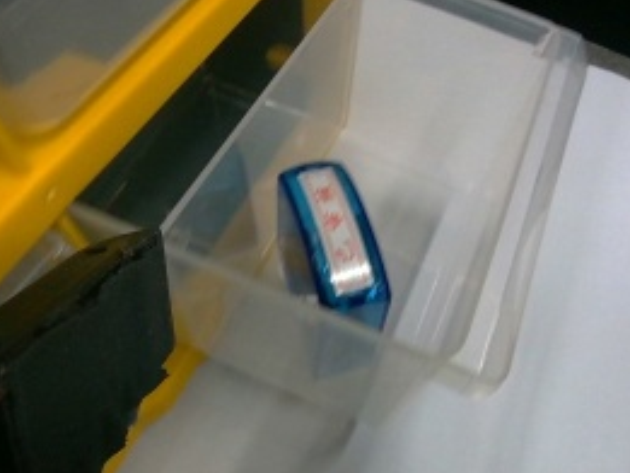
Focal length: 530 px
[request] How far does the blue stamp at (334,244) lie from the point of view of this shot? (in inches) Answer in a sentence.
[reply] From the viewpoint of this photo, the blue stamp at (334,244) is 5.5 in away.
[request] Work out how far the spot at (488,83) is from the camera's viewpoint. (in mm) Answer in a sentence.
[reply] From the viewpoint of this photo, the spot at (488,83) is 184 mm away.
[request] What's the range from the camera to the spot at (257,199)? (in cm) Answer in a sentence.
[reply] The spot at (257,199) appears at a camera distance of 16.1 cm.
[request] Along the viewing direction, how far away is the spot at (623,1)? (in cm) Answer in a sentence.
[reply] From where the picture was taken, the spot at (623,1) is about 100.0 cm away.
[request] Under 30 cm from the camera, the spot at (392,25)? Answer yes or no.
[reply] Yes
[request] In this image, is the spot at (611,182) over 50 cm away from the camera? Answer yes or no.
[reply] No
